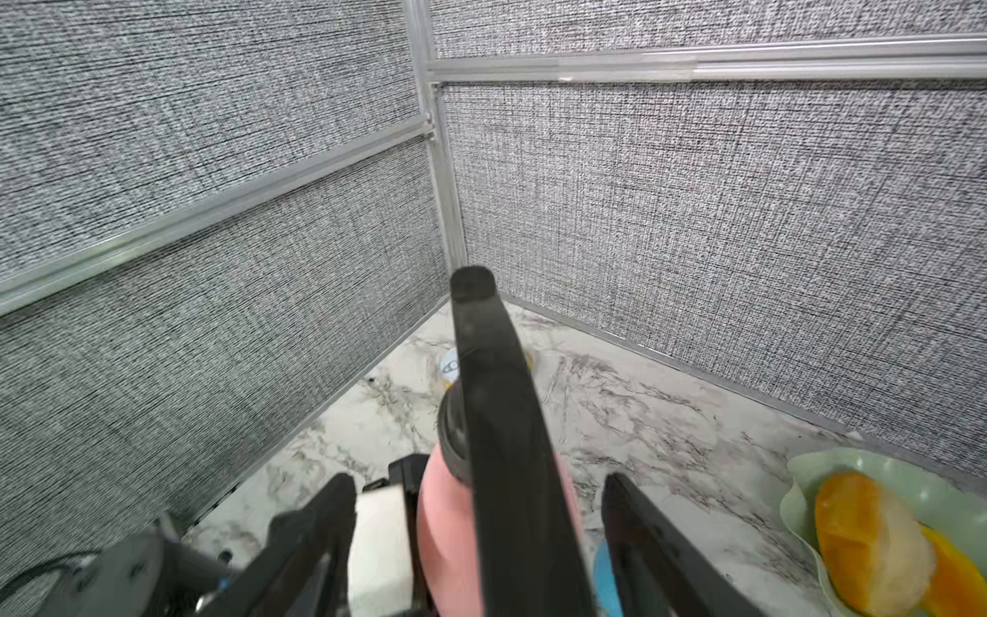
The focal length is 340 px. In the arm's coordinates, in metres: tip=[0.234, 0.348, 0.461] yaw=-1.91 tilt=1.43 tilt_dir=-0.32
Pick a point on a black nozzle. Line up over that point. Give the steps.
Black nozzle: pixel (492, 400)
Spot straight below the gripper: (483, 496)
Gap right in the picture ≈ 0.007 m
Gap up in the picture ≈ 0.000 m
Picture right, in the arm's axes = (cos(yaw), sin(yaw)) = (cos(-1.91), sin(-1.91)) = (-0.333, -0.943)
Picture up, in the arm's axes = (-sin(yaw), cos(yaw)) = (0.943, -0.333)
Move = gap right × picture right + gap up × picture up = 0.007 × (-0.333, -0.943) + 0.000 × (0.943, -0.333) = (-0.002, -0.007) m
Target = tip + move = (0.234, 0.348) + (-0.002, -0.007) = (0.232, 0.341) m
Length of the move = √((-0.002)² + (-0.007)²) = 0.007 m
Lined up before moving (within 0.02 m)? 0.007 < 0.02, so yes
